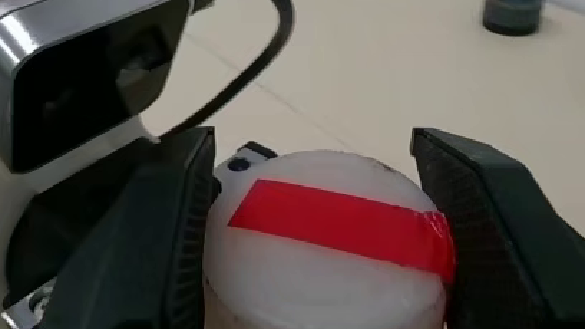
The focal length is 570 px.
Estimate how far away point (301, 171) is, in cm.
9.5
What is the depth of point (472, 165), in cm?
8.2
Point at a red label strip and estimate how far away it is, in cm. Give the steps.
Position in the image: (373, 229)
Edges: (245, 195), (452, 250)
Span in pixels = sqrt((452 - 245)**2 + (250 - 195)**2) = 214 px
True span ~ 3.2 cm
Distance from the camera = focal length * true span / span in pixels = 570 * 3.2 / 214 = 8.5 cm
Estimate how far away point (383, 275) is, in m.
0.079
